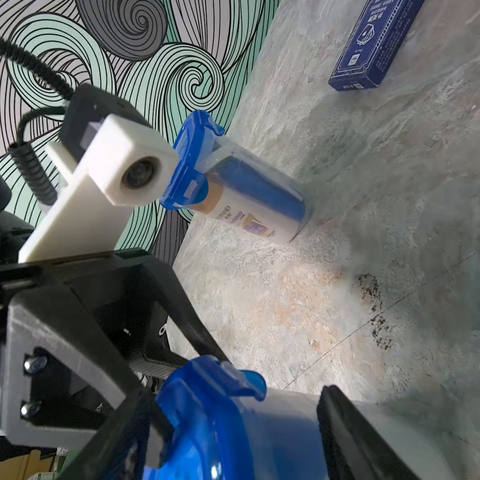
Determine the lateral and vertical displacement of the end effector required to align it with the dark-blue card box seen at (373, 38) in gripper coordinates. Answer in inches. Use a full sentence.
The in-plane displacement from the gripper axis to the dark-blue card box seen at (373, 38) amounts to 5 in to the right and 5 in up.

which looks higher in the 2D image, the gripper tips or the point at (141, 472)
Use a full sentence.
The gripper tips are higher in the 2D image.

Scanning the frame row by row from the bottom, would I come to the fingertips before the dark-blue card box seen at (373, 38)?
Yes.

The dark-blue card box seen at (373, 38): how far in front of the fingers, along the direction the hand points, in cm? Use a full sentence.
Ignoring sideways offset, the dark-blue card box seen at (373, 38) is ahead of the fingertips along the tool axis by 26 cm.

